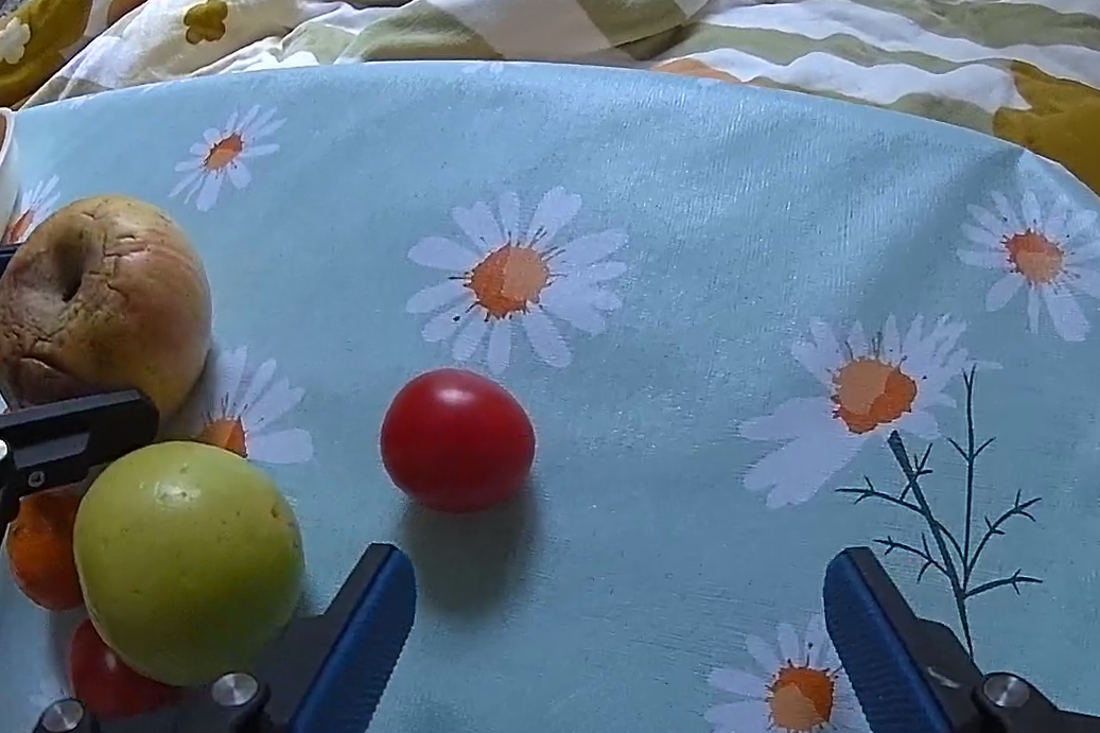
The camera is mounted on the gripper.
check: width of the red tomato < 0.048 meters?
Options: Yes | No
Yes
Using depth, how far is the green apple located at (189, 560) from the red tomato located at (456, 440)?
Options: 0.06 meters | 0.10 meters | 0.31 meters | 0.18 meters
0.06 meters
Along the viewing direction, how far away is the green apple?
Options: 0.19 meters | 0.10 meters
0.10 meters
